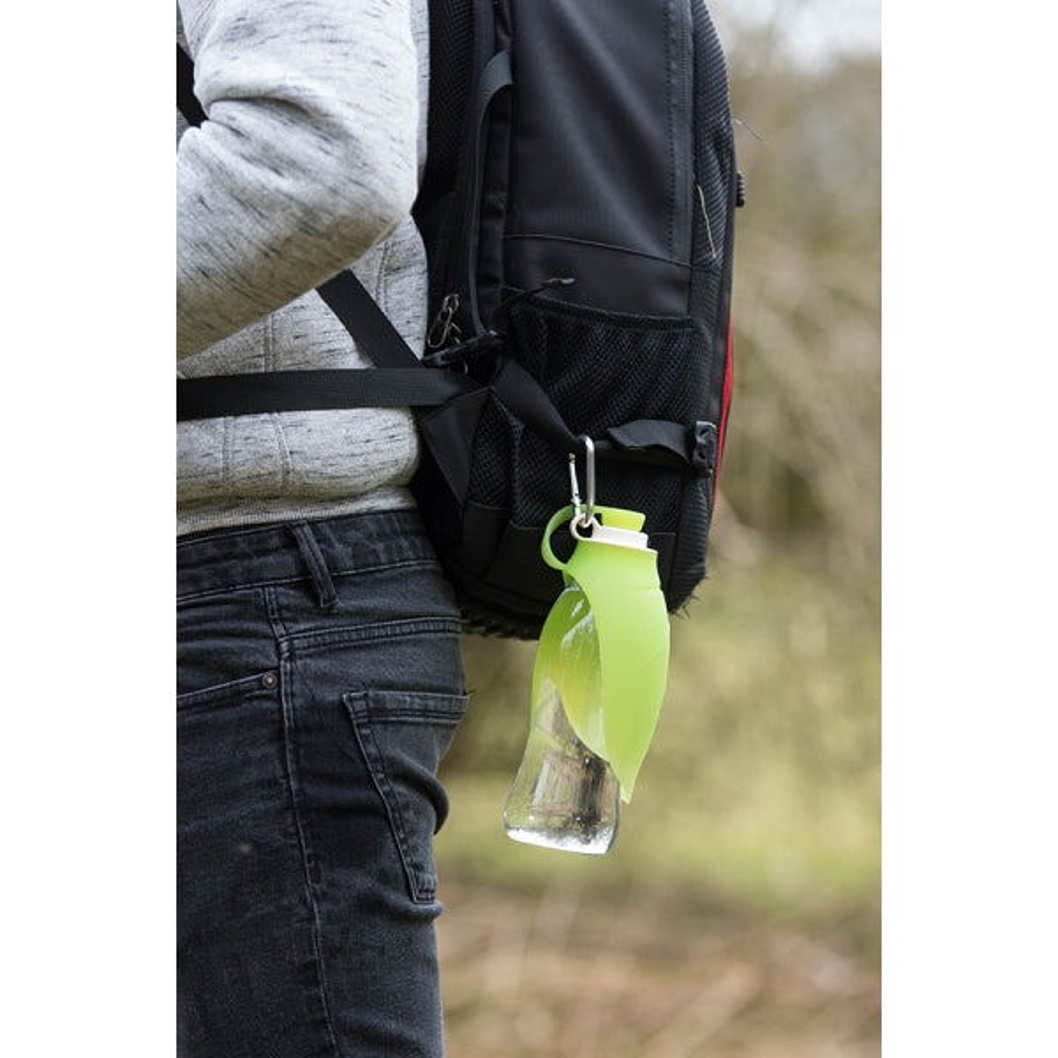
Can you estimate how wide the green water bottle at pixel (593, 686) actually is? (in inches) 3 inches
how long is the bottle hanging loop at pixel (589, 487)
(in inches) 3 inches
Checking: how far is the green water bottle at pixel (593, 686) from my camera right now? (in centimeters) 146 centimeters
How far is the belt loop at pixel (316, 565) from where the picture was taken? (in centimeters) 137 centimeters
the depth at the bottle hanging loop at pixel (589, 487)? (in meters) 1.44 meters
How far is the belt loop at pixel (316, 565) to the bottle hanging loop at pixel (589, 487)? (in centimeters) 19 centimeters
